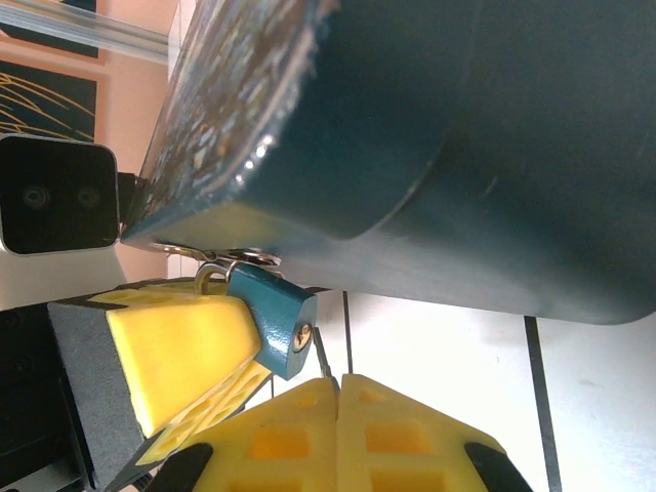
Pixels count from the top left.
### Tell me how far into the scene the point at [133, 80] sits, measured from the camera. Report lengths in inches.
It's roughly 29.5 in from the lens.

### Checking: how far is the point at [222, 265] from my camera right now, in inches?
That's 4.4 in.

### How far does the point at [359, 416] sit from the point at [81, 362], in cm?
That's roughly 9.0 cm.

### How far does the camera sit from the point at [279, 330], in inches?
Around 4.1 in.

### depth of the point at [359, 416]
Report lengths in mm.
Roughly 71 mm from the viewpoint.

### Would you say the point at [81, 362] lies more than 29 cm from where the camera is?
Nope

